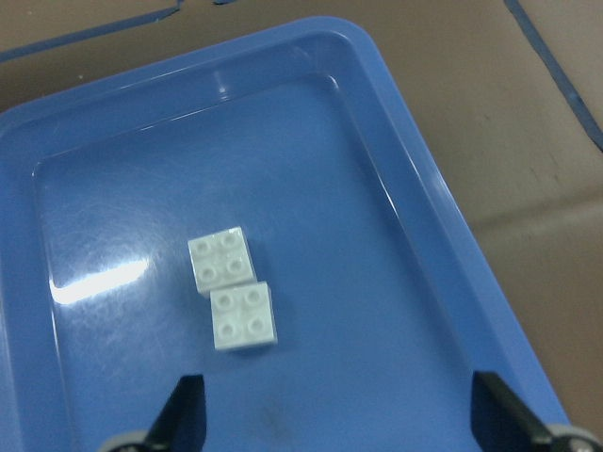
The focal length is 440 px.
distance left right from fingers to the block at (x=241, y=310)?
4.6 centimetres to the left

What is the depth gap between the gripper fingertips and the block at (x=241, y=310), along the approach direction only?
7.9 centimetres

